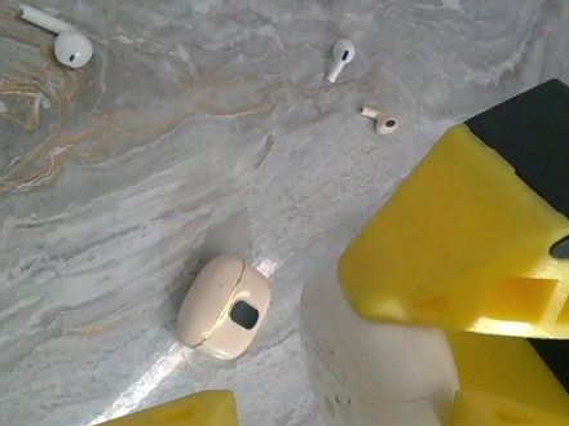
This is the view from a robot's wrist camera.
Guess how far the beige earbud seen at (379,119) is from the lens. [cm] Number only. 37.5
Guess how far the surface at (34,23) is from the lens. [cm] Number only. 24.5
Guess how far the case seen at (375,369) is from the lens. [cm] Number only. 9.4
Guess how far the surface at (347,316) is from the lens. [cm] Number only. 9.6
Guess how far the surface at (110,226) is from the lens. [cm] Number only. 26.4
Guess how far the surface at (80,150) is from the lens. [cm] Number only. 25.6
